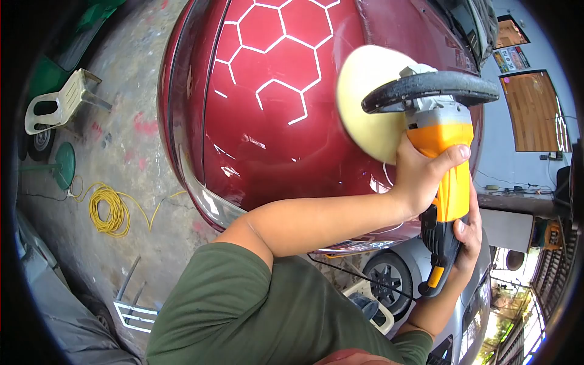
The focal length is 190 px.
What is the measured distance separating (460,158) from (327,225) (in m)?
0.196

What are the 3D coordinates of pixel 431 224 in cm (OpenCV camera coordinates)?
(18.8, 5.4, 21.1)

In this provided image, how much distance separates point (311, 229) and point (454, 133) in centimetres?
23.2

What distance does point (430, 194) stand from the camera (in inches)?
7.37

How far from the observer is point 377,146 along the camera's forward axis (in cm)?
29.3

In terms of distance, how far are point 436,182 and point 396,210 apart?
65 mm

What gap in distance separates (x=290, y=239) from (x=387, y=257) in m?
1.779

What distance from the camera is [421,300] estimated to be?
289mm

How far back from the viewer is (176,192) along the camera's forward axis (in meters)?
1.144

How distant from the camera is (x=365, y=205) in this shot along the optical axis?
238 mm

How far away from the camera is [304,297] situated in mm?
229

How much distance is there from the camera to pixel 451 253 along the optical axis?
194 mm

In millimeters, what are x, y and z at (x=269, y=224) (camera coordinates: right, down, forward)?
(-43, 56, 268)

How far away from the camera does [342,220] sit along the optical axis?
0.245 metres

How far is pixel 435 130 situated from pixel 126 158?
1.614 m

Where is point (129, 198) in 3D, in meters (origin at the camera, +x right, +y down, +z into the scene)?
(-1.223, 0.088, 0.944)

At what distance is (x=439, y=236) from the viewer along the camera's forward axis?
0.201 meters
